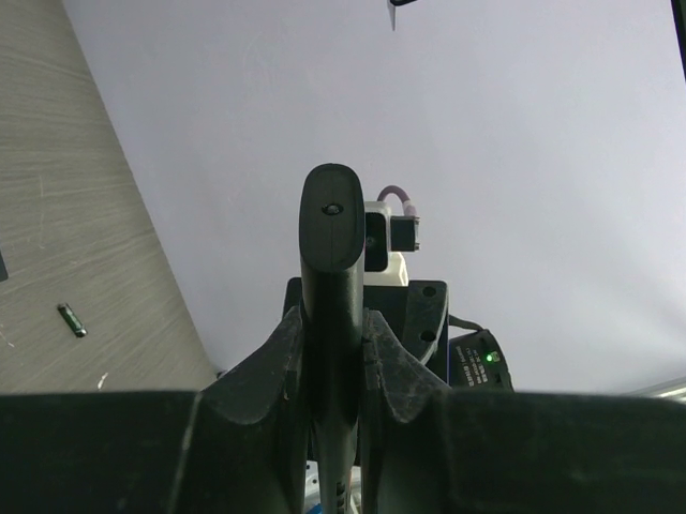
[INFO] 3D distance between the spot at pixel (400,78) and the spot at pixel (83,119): 49.5cm
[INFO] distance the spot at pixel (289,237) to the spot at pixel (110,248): 29.2cm
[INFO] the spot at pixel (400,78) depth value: 76.6cm
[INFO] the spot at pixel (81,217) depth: 59.9cm
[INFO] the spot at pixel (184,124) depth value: 77.7cm
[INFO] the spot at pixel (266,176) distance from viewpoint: 79.6cm
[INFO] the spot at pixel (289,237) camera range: 81.9cm
